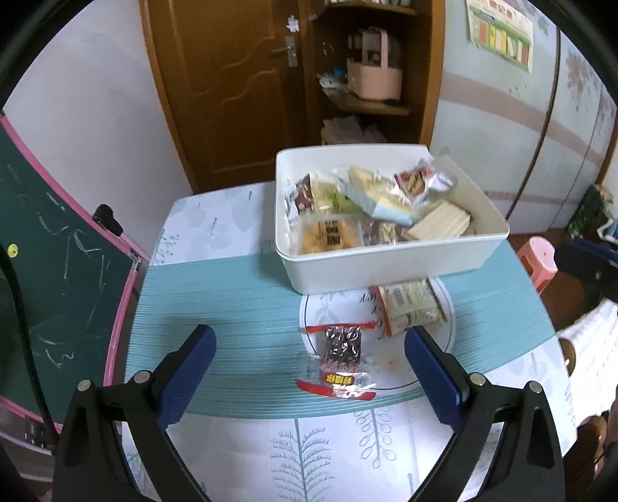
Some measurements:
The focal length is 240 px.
Question: Say which is more distant from the camera: the spot at (345, 191) or the white bin at (386, 267).
Answer: The spot at (345, 191)

Question: Say which is more distant from the camera: the brown door at (216, 77) or the round white mat at (444, 309).
Answer: The brown door

Question: Say which is more distant from the camera: the spot at (457, 244) or the teal runner at (216, 301).
Answer: The teal runner at (216, 301)

Question: Say which is more distant from the camera: the spot at (315, 278) or the spot at (245, 132).
Answer: The spot at (245, 132)

Question: Say which is more distant from the camera: the spot at (319, 231) or the spot at (296, 95).
Answer: The spot at (296, 95)

Question: If I'm looking through this camera, how far away is the spot at (157, 338)? (in inches)
Answer: About 10.6 inches

Question: how far the white bin at (386, 267) from the teal runner at (216, 301)
(in inches)
Answer: About 8.7 inches

